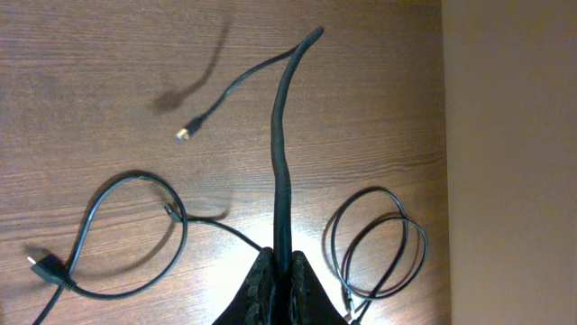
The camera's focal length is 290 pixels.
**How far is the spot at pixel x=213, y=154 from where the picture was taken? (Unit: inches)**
Roughly 14.5 in from the viewpoint.

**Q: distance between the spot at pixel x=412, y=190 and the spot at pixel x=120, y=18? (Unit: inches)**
Estimated: 19.2 in.

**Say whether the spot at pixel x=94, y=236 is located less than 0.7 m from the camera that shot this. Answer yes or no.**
Yes.

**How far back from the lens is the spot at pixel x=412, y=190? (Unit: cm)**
Its depth is about 50.4 cm.

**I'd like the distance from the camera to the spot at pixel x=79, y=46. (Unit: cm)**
Depth: 30.6 cm.

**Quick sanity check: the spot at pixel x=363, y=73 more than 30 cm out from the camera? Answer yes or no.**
Yes.

